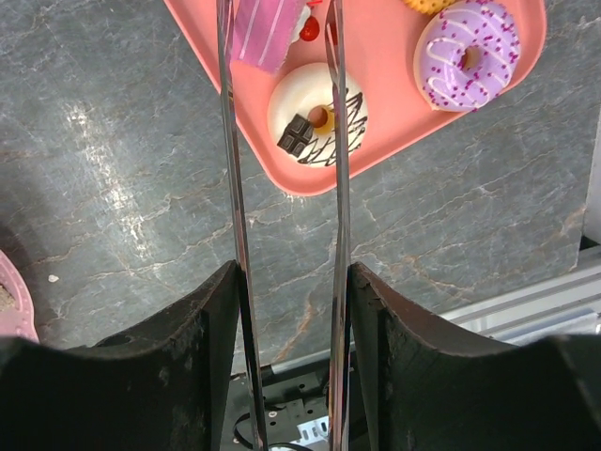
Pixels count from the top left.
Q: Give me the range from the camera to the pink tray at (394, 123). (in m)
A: I'd estimate 0.274m.
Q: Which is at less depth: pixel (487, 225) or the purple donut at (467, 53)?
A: the purple donut at (467, 53)
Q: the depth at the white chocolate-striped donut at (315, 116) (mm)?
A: The depth is 242mm.
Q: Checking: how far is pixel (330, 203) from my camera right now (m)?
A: Around 0.296m.
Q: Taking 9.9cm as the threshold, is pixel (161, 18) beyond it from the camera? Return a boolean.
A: true
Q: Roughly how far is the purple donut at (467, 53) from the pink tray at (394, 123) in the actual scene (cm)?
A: About 6.5cm, straight-line.
